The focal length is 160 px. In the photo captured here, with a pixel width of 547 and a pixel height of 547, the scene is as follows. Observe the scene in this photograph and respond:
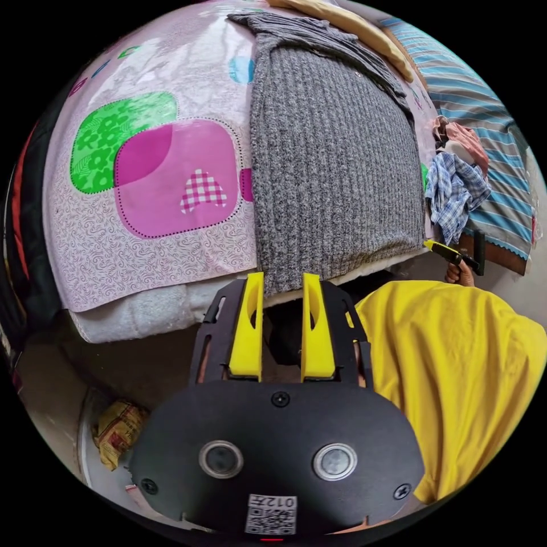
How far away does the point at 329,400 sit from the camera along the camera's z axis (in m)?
0.045

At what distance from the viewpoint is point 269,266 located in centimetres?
19.1

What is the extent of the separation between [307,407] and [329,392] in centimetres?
1.0

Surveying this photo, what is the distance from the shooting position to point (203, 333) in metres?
0.075

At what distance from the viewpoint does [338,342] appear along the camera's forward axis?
7.2 centimetres

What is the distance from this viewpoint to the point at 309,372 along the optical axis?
6.1 centimetres

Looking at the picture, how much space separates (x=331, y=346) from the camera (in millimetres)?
71

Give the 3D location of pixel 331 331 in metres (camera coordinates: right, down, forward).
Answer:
(0.029, 0.027, 0.077)

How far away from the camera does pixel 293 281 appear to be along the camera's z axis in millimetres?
210

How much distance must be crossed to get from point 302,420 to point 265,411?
1.3 centimetres

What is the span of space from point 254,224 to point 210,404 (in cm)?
17.2

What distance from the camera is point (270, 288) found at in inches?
7.89

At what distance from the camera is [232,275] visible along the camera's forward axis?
0.183 m

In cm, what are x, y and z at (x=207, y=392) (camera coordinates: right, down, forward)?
(-2.5, 4.2, 4.7)

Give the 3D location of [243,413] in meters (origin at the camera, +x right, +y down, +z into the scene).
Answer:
(-0.011, 0.046, 0.042)
